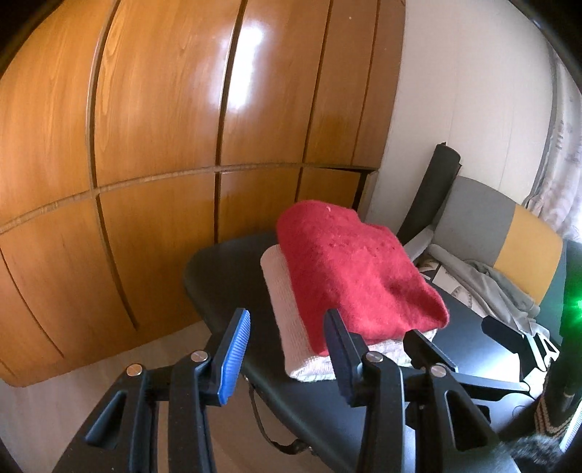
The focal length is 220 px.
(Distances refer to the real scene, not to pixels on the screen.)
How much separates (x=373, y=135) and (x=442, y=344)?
3.776 feet

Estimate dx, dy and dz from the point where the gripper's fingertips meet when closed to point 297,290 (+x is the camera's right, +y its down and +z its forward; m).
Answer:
(0.013, 0.008, 0.130)

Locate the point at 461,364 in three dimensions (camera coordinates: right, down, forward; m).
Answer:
(0.393, 0.248, 0.342)

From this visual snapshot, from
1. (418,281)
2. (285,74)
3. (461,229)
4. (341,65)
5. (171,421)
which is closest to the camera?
(171,421)

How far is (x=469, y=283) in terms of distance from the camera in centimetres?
71.3

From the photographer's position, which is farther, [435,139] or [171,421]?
[435,139]

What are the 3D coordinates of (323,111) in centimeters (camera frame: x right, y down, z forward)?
(15.3, -57.6, 76.9)

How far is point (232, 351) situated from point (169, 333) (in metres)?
0.846

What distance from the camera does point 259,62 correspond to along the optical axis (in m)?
0.481

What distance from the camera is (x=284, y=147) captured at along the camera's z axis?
736mm

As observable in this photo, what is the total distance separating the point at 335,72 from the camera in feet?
2.259

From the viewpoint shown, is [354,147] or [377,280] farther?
[354,147]

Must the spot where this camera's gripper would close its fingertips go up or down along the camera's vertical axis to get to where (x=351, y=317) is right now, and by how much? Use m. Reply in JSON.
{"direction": "down", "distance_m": 0.027}

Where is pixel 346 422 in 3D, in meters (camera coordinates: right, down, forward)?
(0.088, 0.242, 0.249)

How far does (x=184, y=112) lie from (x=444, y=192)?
121.7 centimetres

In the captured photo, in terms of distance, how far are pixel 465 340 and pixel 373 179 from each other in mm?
1116

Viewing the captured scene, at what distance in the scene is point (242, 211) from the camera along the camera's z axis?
2.473 feet

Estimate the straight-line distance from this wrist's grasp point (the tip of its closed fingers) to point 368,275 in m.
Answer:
0.179

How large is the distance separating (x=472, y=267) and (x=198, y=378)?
44.60 inches

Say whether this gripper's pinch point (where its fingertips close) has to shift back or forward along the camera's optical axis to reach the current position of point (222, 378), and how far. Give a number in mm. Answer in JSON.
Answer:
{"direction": "back", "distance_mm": 62}

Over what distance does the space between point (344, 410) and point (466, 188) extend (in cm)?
117.9

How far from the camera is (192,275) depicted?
18.21 inches

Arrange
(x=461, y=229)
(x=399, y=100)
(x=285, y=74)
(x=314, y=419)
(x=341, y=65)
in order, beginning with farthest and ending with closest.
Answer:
(x=399, y=100), (x=461, y=229), (x=341, y=65), (x=285, y=74), (x=314, y=419)

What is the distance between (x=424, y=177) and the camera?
3.498 feet

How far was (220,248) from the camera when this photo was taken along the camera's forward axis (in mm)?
578

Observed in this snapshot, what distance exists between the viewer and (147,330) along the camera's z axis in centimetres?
67.2

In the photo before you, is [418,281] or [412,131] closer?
[418,281]
